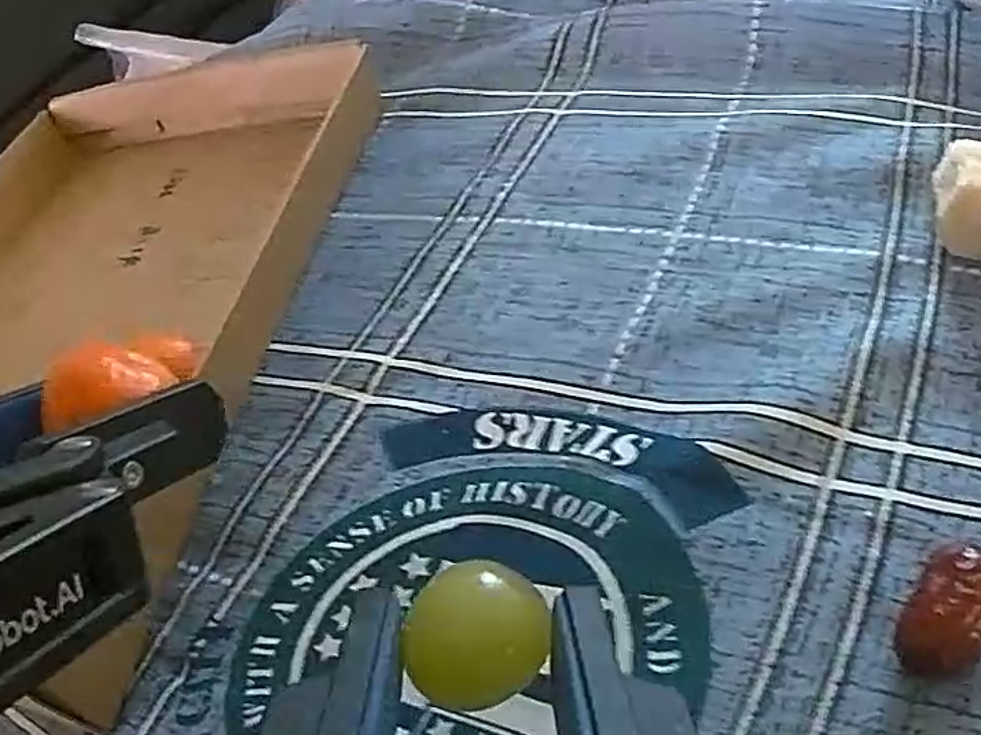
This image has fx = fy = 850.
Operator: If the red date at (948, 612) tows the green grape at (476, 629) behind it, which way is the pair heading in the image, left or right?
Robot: Right.
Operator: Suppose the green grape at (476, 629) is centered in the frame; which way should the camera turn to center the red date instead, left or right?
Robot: Right.
